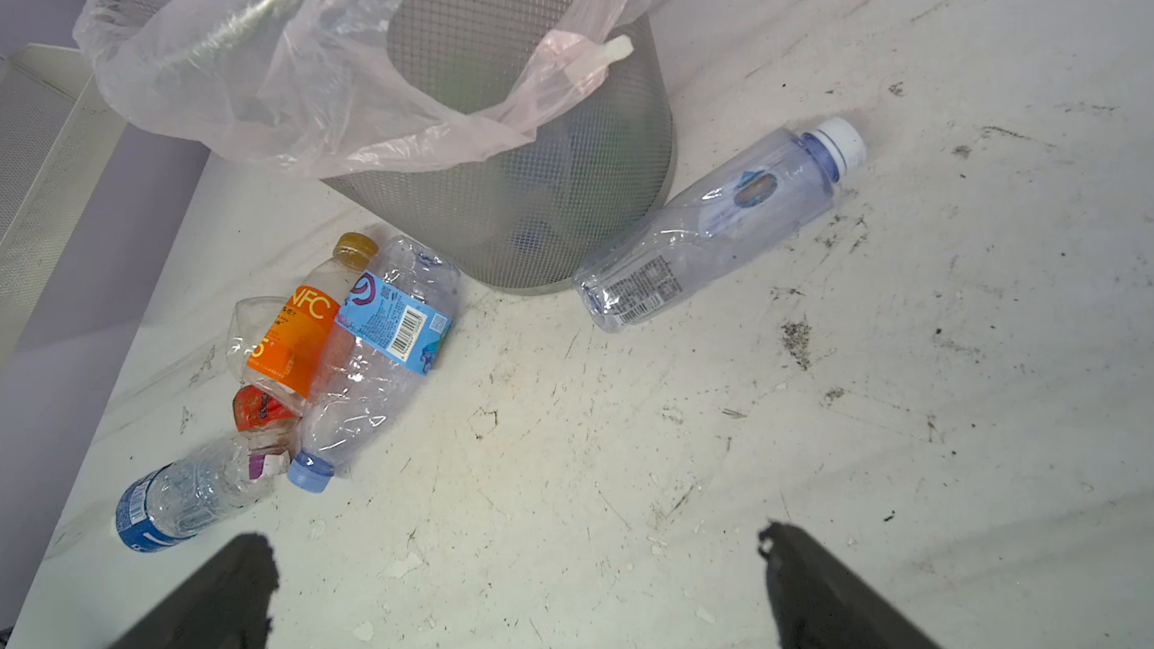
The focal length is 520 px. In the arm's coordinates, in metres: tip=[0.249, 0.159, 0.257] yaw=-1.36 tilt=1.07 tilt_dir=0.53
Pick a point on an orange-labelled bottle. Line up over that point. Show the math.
Orange-labelled bottle: at (301, 332)
Going straight down, the gripper lands at: (731, 566)
Offset right in the image: about -0.284 m
Offset up in the image: about 0.156 m
Image right, in the arm's axes = (cos(yaw), sin(yaw)) = (cos(-1.36), sin(-1.36)) = (0.209, -0.978)
Image up, in the arm's axes = (-sin(yaw), cos(yaw)) = (0.978, 0.209)
Move = offset right * image right + offset up * image up = -0.284 * (0.209, -0.978) + 0.156 * (0.978, 0.209) = (0.093, 0.310) m
New position = tip + move = (0.249, 0.159) + (0.093, 0.310) = (0.342, 0.469) m
Distance to move = sqrt(0.093^2 + 0.310^2) = 0.324 m
Already lined up (within 0.02 m)? 0.324 >= 0.02, so no
